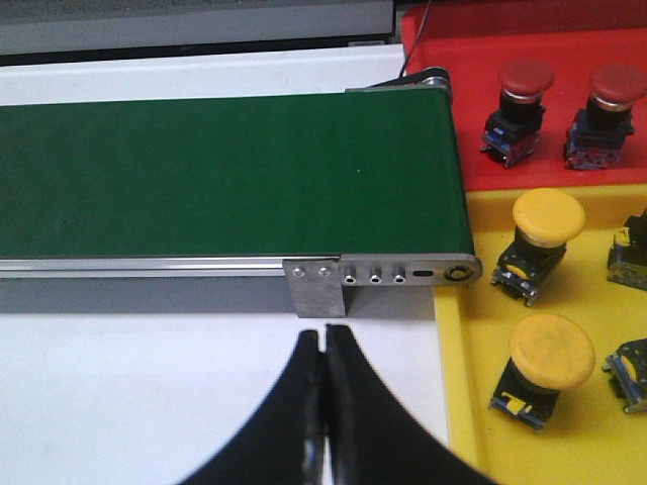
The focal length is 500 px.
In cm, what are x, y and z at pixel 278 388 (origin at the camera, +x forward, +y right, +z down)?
(8.6, -0.7, 2.7)

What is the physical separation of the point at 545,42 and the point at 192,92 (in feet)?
1.186

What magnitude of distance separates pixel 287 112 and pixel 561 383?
0.250 metres

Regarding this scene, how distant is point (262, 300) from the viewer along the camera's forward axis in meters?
0.358

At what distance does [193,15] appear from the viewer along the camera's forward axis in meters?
0.523

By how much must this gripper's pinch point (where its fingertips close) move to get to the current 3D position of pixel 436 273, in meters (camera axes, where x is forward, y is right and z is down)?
(0.172, 0.064, -0.007)

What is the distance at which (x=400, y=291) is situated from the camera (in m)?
0.352

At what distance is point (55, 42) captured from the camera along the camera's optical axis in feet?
1.838

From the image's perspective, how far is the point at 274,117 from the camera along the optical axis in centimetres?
36.6

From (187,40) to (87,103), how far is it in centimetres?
19.5

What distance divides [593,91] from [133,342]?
36.4 cm

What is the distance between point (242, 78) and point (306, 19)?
92 millimetres

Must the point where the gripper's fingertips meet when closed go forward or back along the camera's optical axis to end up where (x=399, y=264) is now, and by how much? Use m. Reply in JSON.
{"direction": "forward", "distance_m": 0.168}

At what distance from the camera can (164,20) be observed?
1.736 ft

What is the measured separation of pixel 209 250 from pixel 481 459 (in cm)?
18.7

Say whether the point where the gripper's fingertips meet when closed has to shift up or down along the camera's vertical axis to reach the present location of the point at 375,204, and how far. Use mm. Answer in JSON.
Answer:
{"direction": "up", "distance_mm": 48}

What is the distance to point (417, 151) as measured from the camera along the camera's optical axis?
33.4 cm

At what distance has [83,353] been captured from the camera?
1.132ft

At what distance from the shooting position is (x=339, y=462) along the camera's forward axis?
75 mm

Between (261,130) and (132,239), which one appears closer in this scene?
(132,239)

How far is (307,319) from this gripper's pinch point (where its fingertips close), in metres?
0.230

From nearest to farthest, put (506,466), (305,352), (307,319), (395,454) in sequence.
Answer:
(395,454) → (305,352) → (506,466) → (307,319)

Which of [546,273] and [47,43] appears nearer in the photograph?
[546,273]

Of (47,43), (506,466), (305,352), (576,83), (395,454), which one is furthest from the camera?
(47,43)

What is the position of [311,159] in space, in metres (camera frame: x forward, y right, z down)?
(0.338, -0.006, -0.049)

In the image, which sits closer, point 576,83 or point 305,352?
point 305,352

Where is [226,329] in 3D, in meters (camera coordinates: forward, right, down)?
(0.346, -0.065, 0.069)
